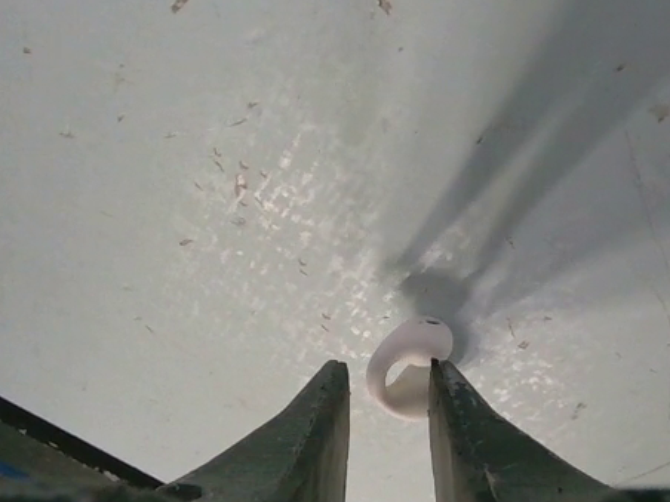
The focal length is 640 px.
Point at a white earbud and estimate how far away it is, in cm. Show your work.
Pixel: (418, 341)
Endpoints: (388, 411), (426, 316)
Size in pixels = √((426 - 388)² + (411 - 316)²) = 102 px
Actual size ≈ 2.7 cm
Distance = focal length · actual size / size in pixels = 640 · 2.7 / 102 = 16.9 cm
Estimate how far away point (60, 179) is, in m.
0.158
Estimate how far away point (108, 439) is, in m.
0.265
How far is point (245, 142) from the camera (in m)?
0.132
